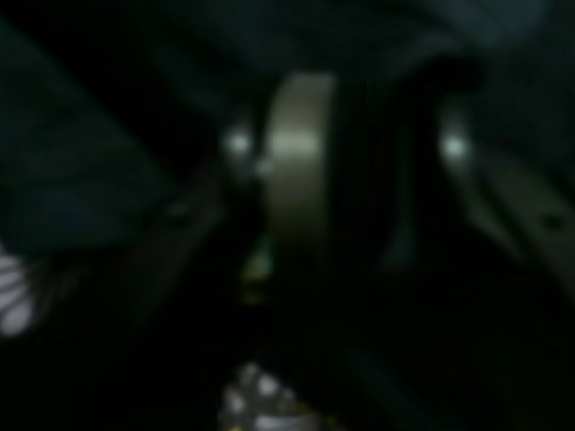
Query: How much distance separates the camera from pixel (47, 141), in cm?
Result: 13.2 cm
Query: Are the camera and pixel (66, 89) separated by more than 30 cm?
Result: no
Query: Give me the range from the camera to pixel (560, 21). I need it in cm.
Result: 14.0 cm
